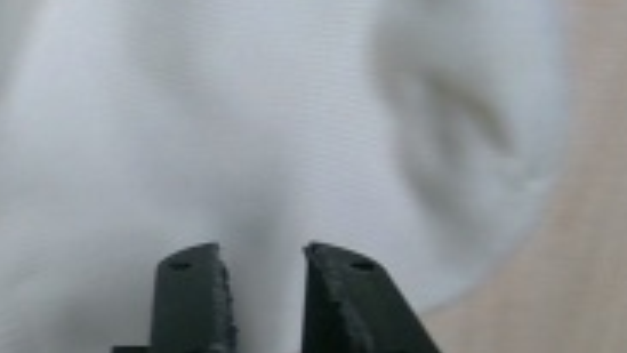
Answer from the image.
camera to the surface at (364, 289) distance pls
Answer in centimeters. It's 8.9 cm away.
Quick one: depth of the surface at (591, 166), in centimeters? About 14.8 cm from the camera.
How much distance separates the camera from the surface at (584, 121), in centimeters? Looks like 14.9 cm.
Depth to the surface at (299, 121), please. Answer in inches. Depth: 5.2 in.
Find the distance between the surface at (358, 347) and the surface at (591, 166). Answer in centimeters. Around 8.6 cm.
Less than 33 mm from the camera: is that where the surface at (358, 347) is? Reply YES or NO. NO
